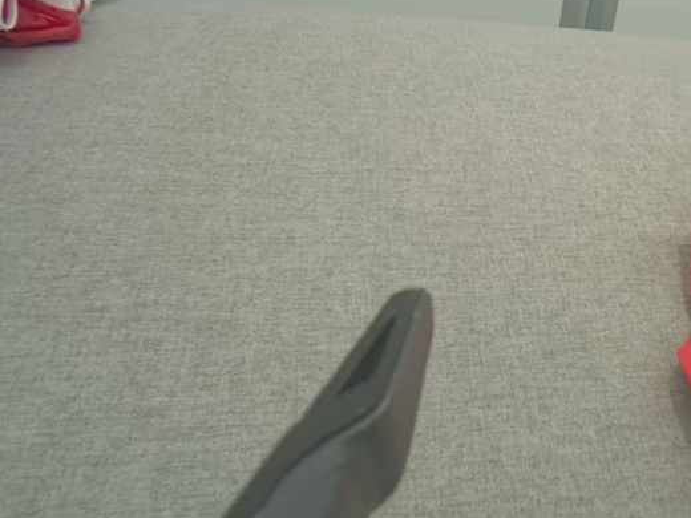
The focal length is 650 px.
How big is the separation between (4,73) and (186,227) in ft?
0.512

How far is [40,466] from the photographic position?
187 mm

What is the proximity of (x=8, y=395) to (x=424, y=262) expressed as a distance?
123 millimetres

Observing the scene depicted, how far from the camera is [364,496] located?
8.1cm

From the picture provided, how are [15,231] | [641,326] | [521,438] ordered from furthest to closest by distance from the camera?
[15,231]
[641,326]
[521,438]

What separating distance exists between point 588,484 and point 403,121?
189 millimetres

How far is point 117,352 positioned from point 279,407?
0.167ft

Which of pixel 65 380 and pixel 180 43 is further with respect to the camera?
pixel 180 43

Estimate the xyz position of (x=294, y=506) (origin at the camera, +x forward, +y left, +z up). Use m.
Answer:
(0.071, 0.005, -0.026)

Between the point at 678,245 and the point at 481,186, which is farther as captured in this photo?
the point at 481,186

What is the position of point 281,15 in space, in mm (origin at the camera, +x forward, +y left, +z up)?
(427, 37, 149)

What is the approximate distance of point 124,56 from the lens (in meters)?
0.363

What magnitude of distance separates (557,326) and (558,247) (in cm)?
3.9

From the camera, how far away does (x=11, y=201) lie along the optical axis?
26.5cm

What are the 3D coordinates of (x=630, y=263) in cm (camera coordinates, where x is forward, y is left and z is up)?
(22.1, -10.2, -0.1)

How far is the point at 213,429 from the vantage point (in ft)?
0.619

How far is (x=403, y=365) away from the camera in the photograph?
0.089 meters

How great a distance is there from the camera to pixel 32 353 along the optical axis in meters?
0.213

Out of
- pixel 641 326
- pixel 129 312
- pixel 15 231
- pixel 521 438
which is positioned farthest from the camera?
pixel 15 231

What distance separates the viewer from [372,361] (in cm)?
9.2

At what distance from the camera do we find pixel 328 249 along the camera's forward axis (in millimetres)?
236

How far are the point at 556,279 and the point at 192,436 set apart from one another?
12.1cm

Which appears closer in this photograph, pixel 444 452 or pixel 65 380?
pixel 444 452
